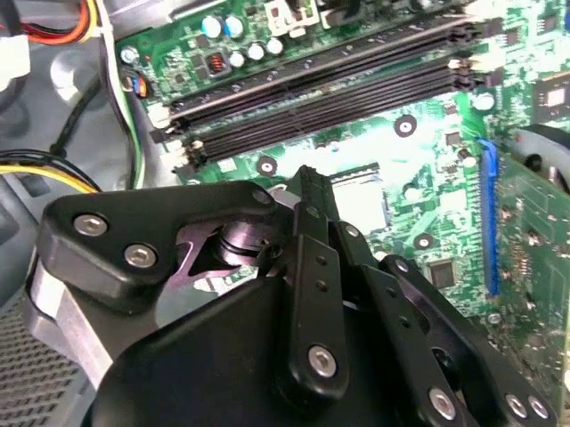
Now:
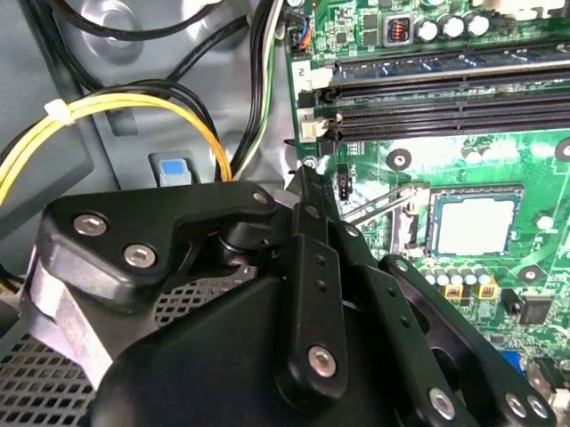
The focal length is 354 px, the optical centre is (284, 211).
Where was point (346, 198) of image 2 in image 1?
hidden
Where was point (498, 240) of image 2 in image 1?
[378, 218]
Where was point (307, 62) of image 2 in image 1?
[160, 104]
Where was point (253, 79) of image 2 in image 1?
[122, 127]
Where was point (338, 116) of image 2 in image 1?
[197, 142]
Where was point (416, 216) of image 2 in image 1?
hidden
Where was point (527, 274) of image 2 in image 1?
[421, 242]
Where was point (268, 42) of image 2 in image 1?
[118, 95]
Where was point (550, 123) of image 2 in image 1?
[374, 108]
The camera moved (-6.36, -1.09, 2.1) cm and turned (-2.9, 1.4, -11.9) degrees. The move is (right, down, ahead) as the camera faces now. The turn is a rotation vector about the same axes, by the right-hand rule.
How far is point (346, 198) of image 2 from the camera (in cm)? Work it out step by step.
In image 1: hidden, so can't triangulate
Depth by eye: about 18.2 cm
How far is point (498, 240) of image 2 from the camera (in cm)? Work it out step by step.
In image 1: (378, 218)
Lens distortion: small
Without the rotation = (378, 218) rotated by (2.9, -1.4, 11.9) degrees = (367, 218)
Disparity in x = 367 - 498 = -131 px
Pixels from centre = 367 - 284 = 83 px
Depth = (focal length * move right - pixels from centre * move ahead) / disparity = (354 * (-6.36) - 83 * 2.1) / (-131) = (-2251.44 - 174.3) / (-131) = -2425.74 / (-131) = 18.5 cm
